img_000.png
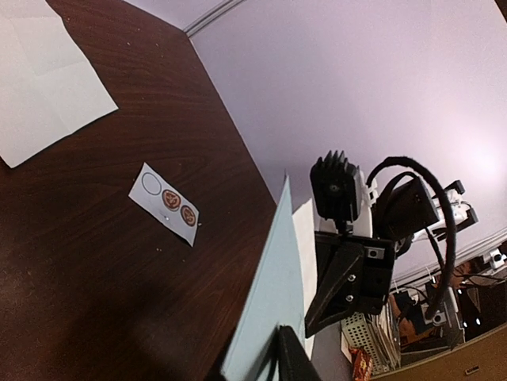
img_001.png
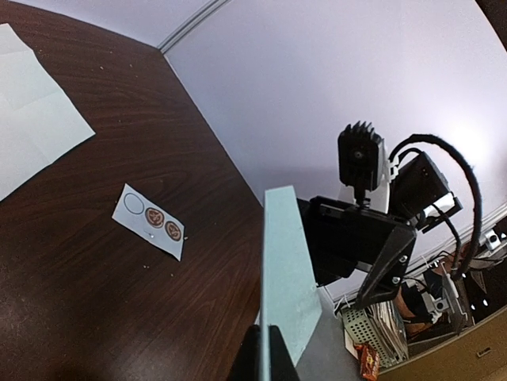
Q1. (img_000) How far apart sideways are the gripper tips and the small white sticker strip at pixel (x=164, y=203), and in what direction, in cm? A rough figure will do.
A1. Approximately 13 centimeters to the left.

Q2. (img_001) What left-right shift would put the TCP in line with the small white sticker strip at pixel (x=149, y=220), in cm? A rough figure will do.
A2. Just about 15 centimeters to the left.

